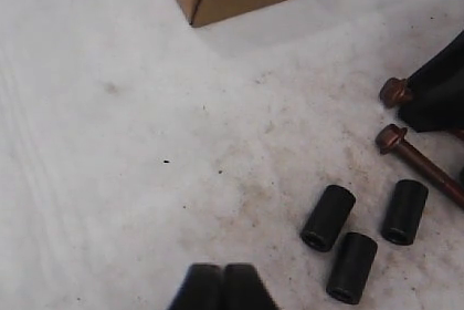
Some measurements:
<question>In this picture, how far from the camera is the sleeve at (406, 212)? In inches, please. Format: JSON</question>
<answer>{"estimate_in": 12}</answer>
<question>Would the sleeve at (406, 212) go between two walls 2in apart? Format: JSON</question>
<answer>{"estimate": true}</answer>
